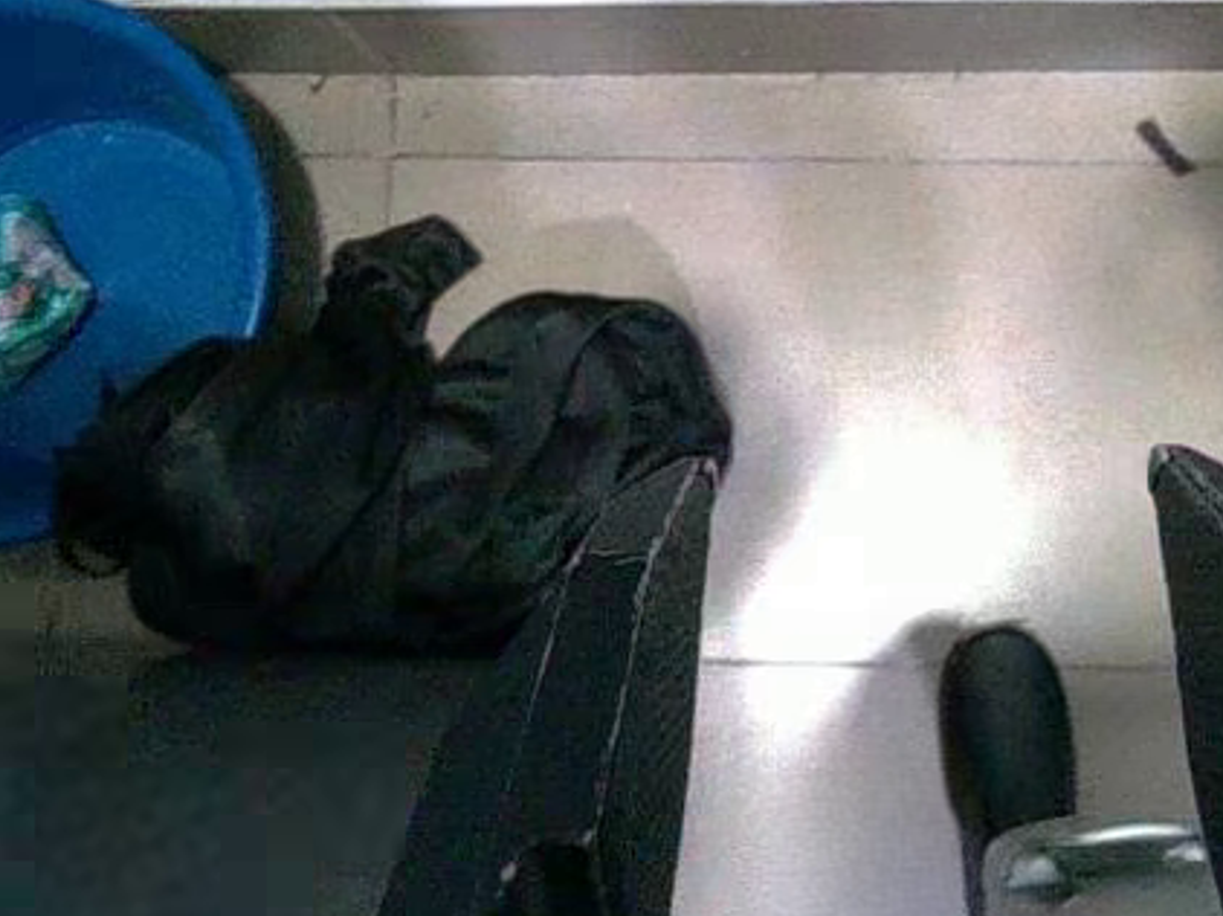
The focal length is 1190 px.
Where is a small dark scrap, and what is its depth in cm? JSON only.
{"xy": [1154, 134], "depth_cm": 68.8}
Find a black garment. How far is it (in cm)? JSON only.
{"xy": [323, 488], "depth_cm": 55.4}
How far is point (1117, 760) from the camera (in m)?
0.648
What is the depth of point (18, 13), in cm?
59.9
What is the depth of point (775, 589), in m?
0.667
